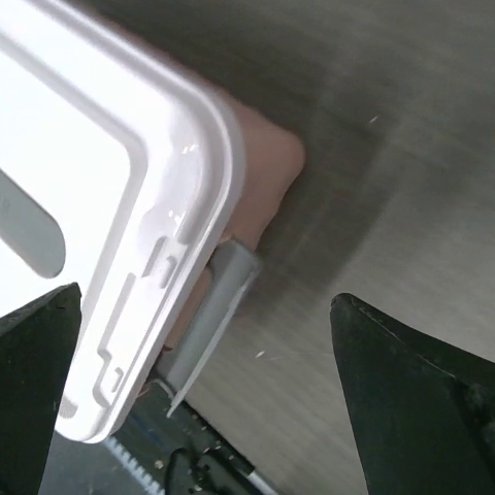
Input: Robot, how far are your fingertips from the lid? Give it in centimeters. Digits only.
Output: 11.2
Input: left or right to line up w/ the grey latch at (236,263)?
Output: right
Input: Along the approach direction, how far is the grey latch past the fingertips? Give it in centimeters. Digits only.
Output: 4.8
